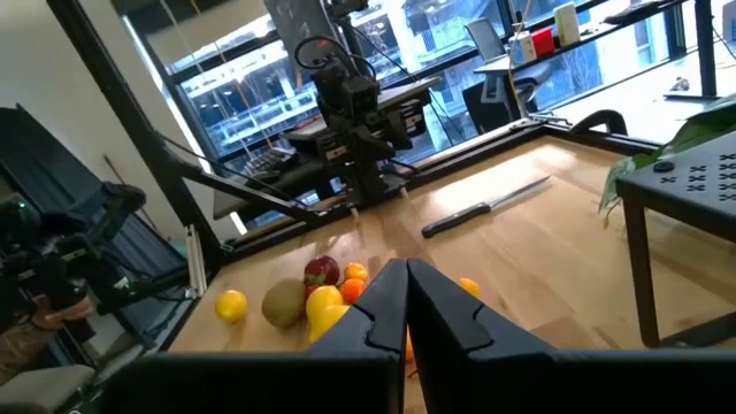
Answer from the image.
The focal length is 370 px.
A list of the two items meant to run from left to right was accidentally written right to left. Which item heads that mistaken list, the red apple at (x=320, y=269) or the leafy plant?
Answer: the leafy plant
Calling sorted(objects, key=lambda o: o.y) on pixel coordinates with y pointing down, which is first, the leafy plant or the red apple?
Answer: the leafy plant
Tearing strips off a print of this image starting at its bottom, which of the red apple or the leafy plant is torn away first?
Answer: the red apple
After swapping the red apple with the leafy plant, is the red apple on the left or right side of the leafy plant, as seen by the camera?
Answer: right
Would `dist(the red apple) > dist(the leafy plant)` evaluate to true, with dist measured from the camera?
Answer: yes
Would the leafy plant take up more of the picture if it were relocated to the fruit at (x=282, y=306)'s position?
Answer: no
